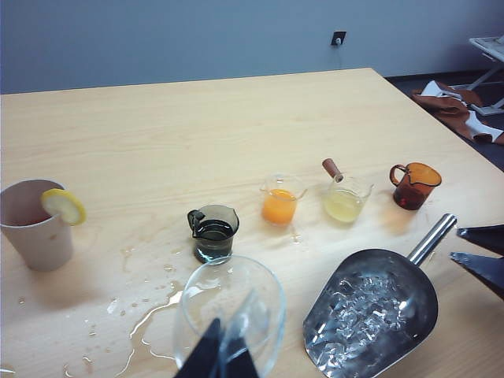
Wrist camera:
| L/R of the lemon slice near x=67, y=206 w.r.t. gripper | left |
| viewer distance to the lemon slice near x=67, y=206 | 0.379 m |
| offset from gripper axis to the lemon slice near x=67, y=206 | left: 0.195 m and down: 0.120 m |
